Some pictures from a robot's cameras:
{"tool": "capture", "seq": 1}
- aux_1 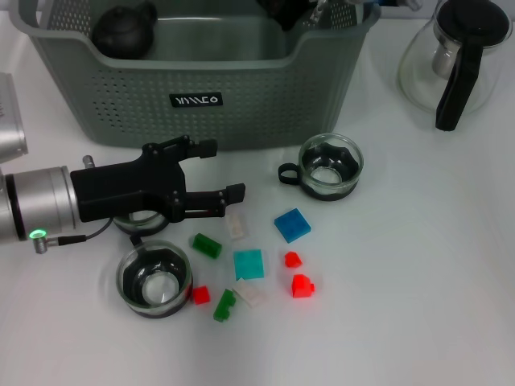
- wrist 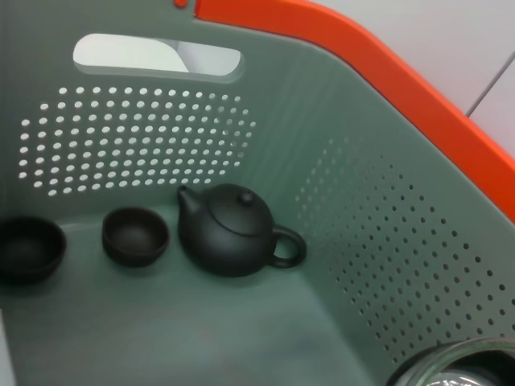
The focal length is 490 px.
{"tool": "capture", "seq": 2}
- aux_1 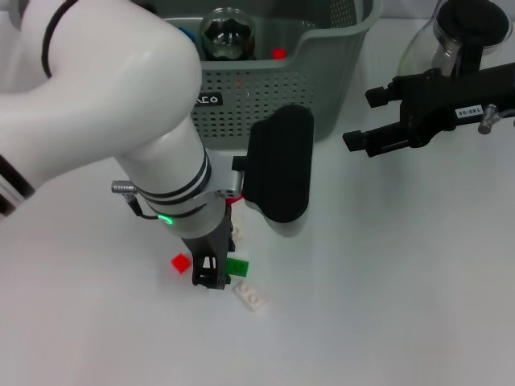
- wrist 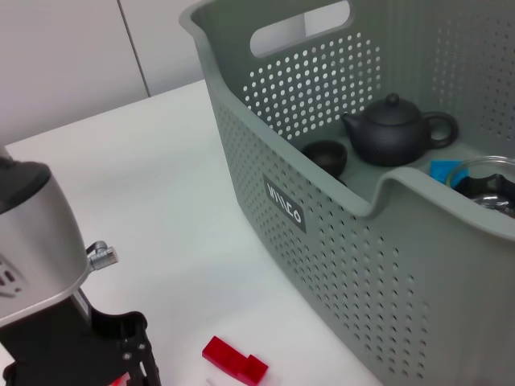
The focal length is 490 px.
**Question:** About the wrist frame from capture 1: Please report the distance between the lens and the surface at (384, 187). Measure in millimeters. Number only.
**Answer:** 341

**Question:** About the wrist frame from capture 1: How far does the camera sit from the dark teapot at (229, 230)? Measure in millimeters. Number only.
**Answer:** 357

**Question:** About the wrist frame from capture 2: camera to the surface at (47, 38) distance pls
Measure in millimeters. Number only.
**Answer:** 659

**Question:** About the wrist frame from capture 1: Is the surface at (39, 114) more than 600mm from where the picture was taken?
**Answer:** no

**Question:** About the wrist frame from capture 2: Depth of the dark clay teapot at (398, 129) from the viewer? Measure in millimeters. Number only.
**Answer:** 486

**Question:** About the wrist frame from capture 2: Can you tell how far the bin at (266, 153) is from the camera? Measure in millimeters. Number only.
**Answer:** 326

